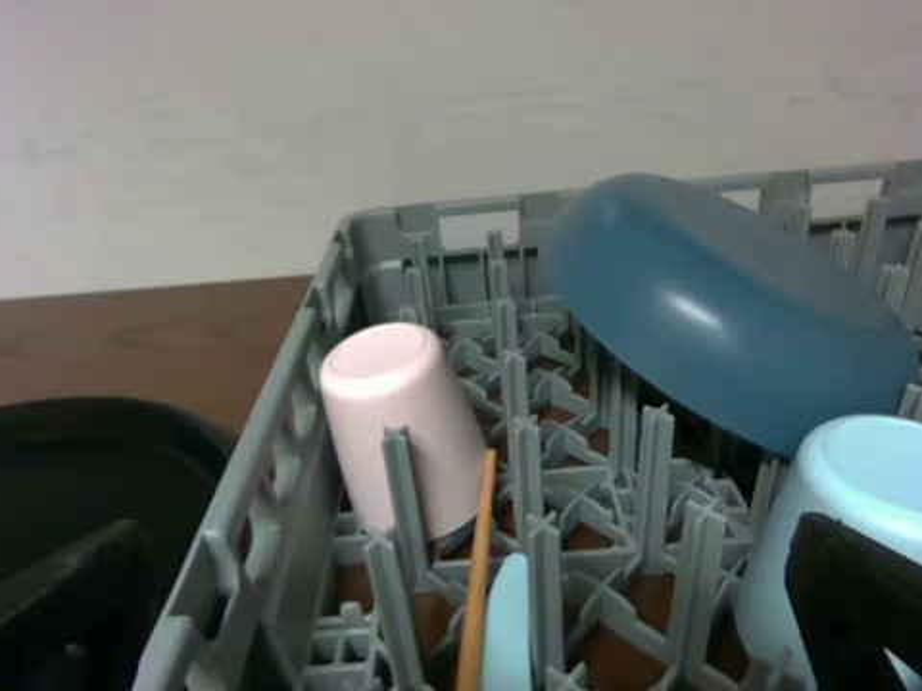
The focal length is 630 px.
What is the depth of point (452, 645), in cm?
25.2
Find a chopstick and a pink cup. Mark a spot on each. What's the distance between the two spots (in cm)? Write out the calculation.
Chopstick: pixel (479, 576), depth ~ 24.9 cm
Pink cup: pixel (388, 381), depth ~ 26.1 cm
Offset across the image ~ 8.6 cm
Depth offset = 26.1 - 24.9 = 1.2 cm
Total distance = sqrt(offset across the image**2 + depth offset**2) = sqrt(8.6**2 + 1.2**2) = 8.7 cm
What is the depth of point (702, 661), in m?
0.231
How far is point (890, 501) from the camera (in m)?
0.175
